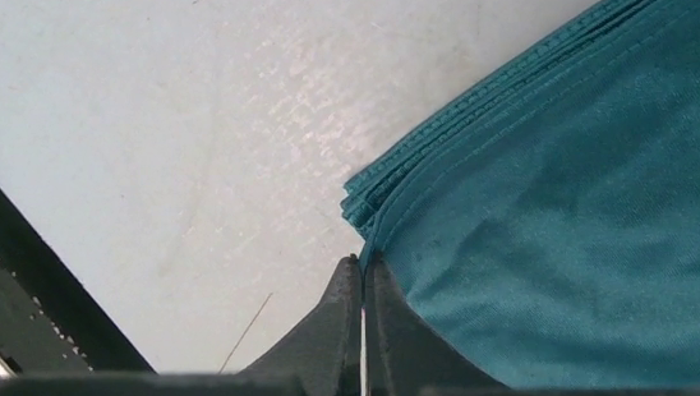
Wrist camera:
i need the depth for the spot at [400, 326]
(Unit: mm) 95 mm
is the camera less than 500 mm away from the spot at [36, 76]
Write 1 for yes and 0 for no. 1
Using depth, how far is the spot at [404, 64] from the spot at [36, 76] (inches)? 5.0 in
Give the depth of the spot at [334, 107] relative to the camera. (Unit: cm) 16.0 cm
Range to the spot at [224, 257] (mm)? 193 mm
